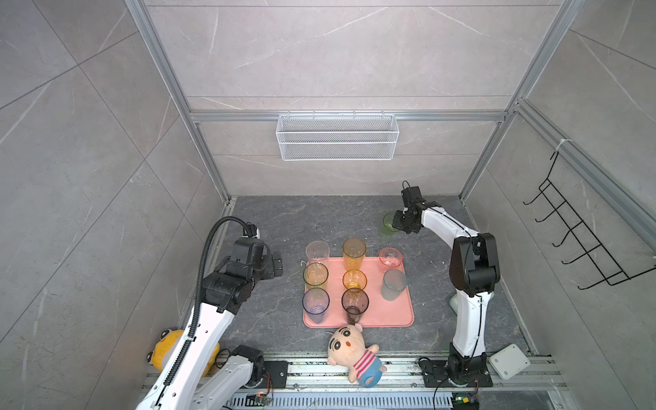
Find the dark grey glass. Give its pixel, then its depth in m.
(354, 306), 0.868 m
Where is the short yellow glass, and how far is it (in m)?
(353, 278), 0.910 m
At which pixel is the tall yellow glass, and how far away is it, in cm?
(356, 249), 87.4 cm
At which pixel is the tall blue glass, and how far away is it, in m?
(316, 302), 0.853 m
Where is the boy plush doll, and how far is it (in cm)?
(347, 342), 72.7 cm
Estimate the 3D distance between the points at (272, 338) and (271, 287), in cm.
17.9
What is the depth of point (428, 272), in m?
0.976
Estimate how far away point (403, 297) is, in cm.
90.2
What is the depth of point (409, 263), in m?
1.001
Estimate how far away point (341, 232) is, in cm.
110.3
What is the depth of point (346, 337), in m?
0.741
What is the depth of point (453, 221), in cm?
66.2
